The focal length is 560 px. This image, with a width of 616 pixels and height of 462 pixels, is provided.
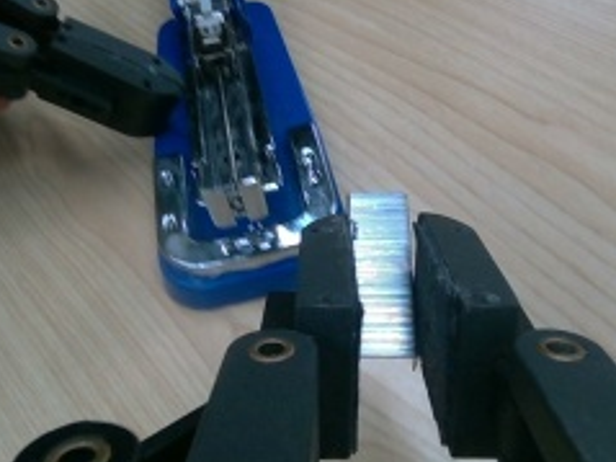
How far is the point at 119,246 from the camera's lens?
0.185 metres

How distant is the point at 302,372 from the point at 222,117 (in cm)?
11.5

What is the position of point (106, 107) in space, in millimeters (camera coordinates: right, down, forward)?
(-61, -38, 175)

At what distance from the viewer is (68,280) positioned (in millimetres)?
179

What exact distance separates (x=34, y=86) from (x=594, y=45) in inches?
7.94

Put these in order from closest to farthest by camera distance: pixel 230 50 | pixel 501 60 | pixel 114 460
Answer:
pixel 114 460 < pixel 230 50 < pixel 501 60

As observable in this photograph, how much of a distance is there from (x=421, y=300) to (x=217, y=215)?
7.1cm

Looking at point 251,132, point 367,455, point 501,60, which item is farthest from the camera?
point 501,60

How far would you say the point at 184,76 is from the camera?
0.197 meters

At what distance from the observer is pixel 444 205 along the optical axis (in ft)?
0.589

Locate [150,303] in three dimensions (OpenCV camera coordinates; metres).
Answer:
(-0.047, 0.022, 0.171)

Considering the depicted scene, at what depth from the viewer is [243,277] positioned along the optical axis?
6.34 inches

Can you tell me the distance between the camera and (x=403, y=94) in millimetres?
211

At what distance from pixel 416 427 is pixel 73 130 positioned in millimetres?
166

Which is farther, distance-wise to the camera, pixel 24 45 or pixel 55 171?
pixel 55 171

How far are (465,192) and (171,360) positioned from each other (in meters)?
0.105

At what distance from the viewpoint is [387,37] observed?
23.1 cm

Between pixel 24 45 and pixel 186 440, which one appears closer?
pixel 186 440

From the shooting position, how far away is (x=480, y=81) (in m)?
0.210

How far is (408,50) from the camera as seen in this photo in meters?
0.225

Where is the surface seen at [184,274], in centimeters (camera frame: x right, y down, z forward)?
(-3.5, 1.3, 16.3)

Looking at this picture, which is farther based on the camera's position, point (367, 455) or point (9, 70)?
point (9, 70)

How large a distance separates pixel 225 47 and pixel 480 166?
0.308 feet
